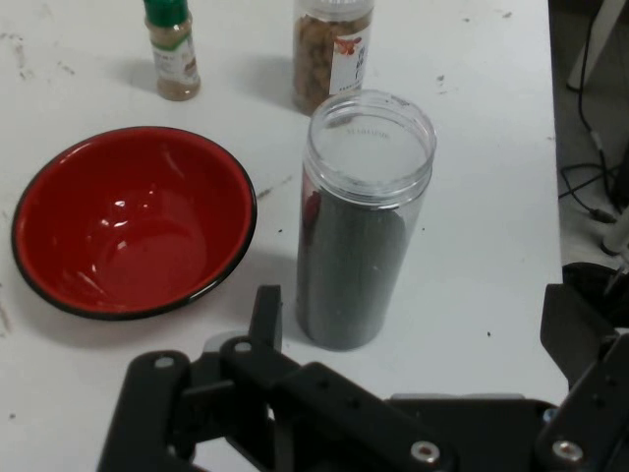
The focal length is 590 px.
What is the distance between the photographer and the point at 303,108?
534 millimetres

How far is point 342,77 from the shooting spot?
495 mm

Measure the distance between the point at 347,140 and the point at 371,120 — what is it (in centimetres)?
1.8

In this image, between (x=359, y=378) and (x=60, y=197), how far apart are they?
23.9 cm

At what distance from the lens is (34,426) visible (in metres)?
0.371

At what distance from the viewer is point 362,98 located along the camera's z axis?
293 mm

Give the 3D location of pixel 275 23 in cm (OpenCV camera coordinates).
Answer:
(-4.0, -21.5, 60.7)

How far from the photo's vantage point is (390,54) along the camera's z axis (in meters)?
0.589

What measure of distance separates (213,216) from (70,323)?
122 millimetres

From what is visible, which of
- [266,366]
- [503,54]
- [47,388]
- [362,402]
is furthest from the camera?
[503,54]

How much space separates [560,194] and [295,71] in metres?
0.835

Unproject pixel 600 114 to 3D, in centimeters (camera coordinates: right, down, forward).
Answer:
(62.6, -26.4, 131.6)

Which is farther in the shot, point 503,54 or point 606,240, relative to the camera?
point 606,240

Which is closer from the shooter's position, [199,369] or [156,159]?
[199,369]

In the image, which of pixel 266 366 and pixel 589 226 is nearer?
pixel 266 366

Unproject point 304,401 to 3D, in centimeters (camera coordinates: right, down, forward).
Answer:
(-0.2, 3.1, 11.0)

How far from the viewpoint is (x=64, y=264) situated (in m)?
0.401

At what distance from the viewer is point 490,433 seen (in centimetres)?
10.7

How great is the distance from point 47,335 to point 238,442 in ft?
1.017

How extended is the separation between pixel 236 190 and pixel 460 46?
12.41 inches

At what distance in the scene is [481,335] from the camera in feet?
1.376

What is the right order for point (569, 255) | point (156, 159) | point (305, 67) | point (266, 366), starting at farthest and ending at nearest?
point (569, 255), point (305, 67), point (156, 159), point (266, 366)

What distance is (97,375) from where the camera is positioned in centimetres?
39.1
